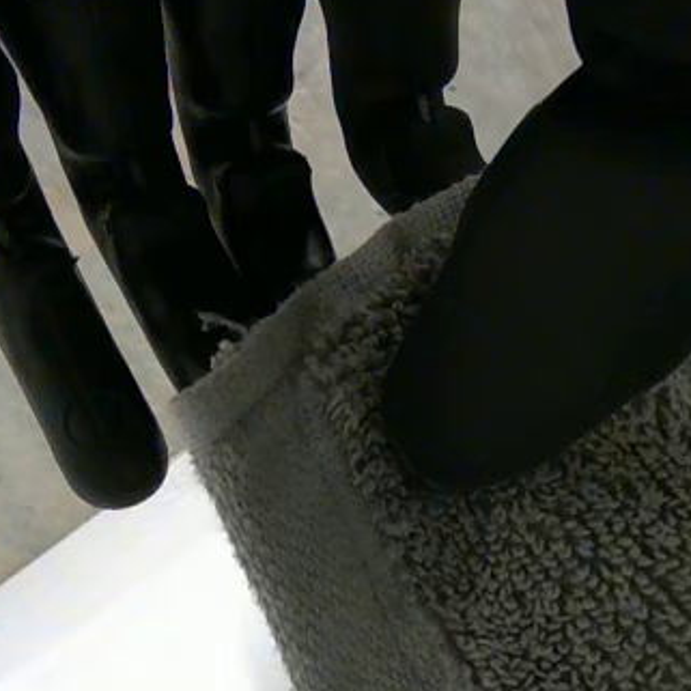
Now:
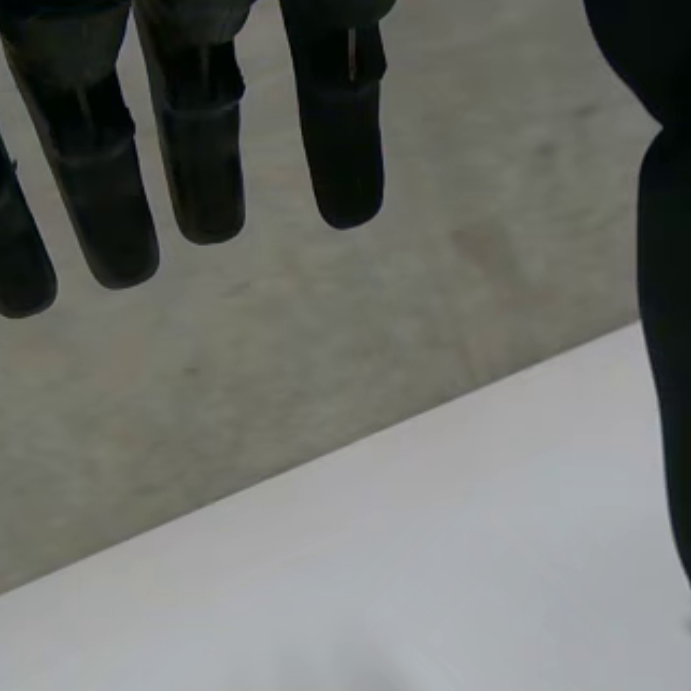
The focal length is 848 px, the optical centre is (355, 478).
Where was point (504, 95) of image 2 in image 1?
out of view
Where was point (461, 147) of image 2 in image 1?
out of view
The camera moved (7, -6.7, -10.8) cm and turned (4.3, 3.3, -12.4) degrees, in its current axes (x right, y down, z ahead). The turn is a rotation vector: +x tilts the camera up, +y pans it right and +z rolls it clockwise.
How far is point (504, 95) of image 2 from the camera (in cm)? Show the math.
Match in image 1: out of view, so can't triangulate
Depth ~ 61.6 cm
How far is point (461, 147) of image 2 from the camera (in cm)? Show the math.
Match in image 1: out of view, so can't triangulate
Depth ~ 62.0 cm
